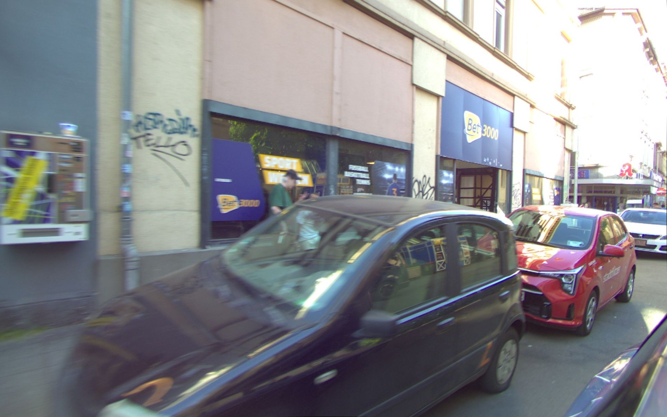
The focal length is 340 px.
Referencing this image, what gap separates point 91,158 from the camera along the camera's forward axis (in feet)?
12.6

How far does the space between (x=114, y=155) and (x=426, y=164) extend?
638 centimetres

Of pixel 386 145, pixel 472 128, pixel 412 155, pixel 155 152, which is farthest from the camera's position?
pixel 472 128

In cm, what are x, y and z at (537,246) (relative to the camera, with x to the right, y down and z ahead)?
(271, 53, 449)

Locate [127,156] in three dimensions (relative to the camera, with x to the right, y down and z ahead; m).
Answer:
(-2.31, -0.53, 3.95)

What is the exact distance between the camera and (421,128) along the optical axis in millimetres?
8015

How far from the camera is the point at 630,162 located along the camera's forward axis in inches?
915

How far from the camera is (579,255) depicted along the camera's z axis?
4.18 meters

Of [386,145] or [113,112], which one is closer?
[113,112]

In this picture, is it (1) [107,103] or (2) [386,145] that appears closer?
(1) [107,103]

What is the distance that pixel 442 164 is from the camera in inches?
360

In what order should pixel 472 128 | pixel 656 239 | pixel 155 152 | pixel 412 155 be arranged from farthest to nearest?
1. pixel 656 239
2. pixel 472 128
3. pixel 412 155
4. pixel 155 152

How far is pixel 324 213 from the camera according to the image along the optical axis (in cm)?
249

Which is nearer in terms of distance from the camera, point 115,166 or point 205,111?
point 115,166

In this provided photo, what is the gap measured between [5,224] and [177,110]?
2.10 metres

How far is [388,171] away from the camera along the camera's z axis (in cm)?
731

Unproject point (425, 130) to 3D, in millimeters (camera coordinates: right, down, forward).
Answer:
(2267, -1673, 8113)

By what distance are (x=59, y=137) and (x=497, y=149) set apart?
10650 millimetres

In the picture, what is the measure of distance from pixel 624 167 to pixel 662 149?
18802mm

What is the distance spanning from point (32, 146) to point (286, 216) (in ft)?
8.66

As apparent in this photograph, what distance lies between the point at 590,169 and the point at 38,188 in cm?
2963

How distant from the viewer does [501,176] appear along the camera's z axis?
37.9 feet

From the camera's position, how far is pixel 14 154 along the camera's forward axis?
3.21 meters
